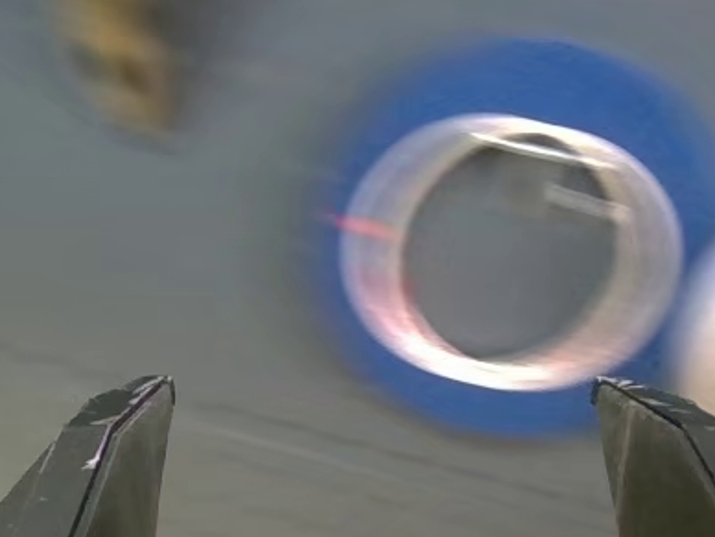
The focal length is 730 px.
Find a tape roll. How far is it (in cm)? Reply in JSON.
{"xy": [505, 93], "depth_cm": 18.6}
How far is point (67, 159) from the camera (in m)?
0.239
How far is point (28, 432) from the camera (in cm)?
31.3
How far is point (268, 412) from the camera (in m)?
0.275
